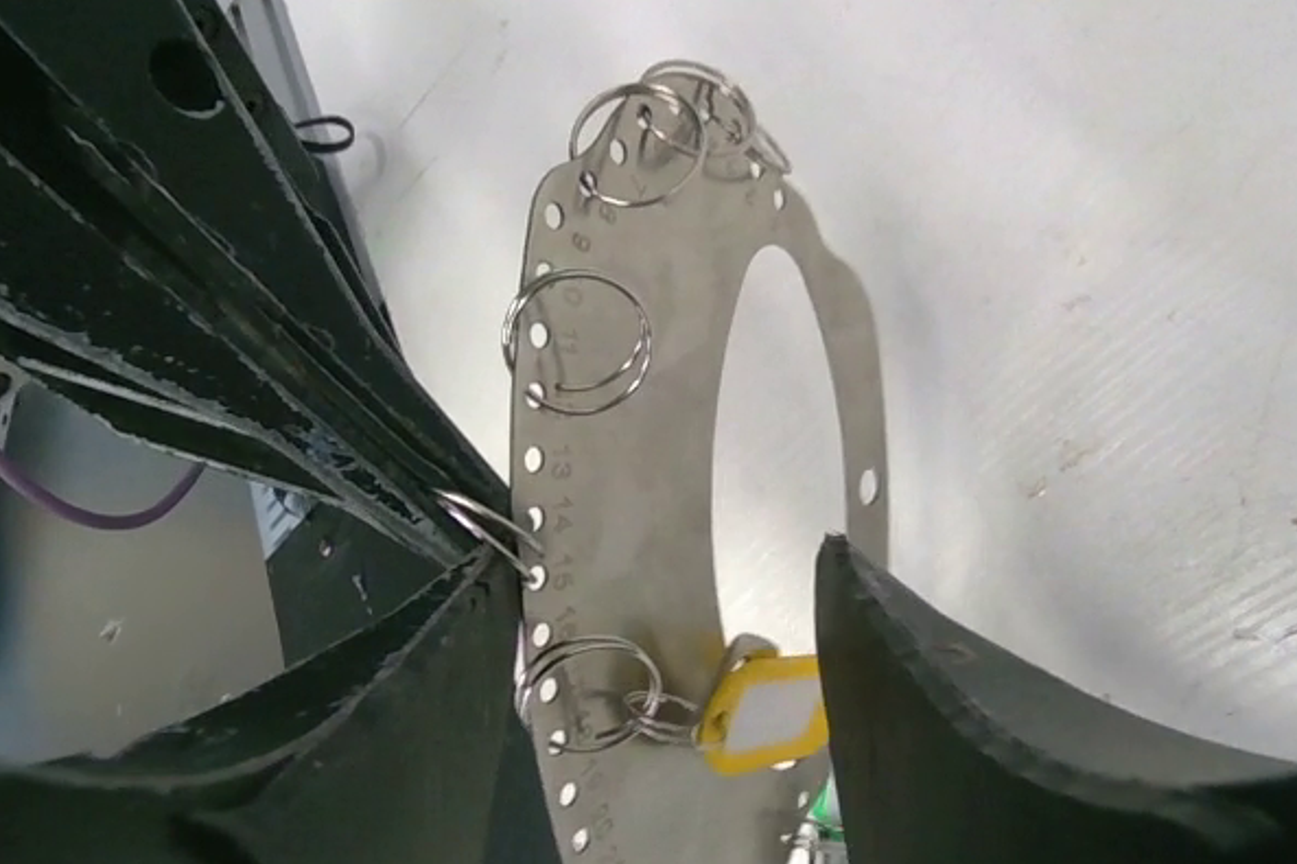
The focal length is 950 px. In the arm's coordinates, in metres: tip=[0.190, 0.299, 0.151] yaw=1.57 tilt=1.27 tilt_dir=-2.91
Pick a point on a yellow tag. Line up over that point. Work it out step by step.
Yellow tag: at (762, 718)
Spot straight below the gripper: (969, 638)
Offset right in the picture ≈ -0.009 m
Offset up in the picture ≈ -0.023 m
Picture right, in the arm's axes = (cos(yaw), sin(yaw)) = (cos(1.57), sin(1.57)) = (0.001, 1.000)
Picture up, in the arm's axes = (-sin(yaw), cos(yaw)) = (-1.000, 0.001)
Move = offset right × picture right + offset up × picture up = -0.009 × (0.001, 1.000) + (-0.023) × (-1.000, 0.001) = (0.023, -0.009) m
Target = tip + move = (0.190, 0.299) + (0.023, -0.009) = (0.213, 0.290) m
Distance to move = √(0.023² + (-0.009)²) = 0.025 m
Lined up to begin with (within 0.02 m)? 0.025 ≥ 0.02, so no
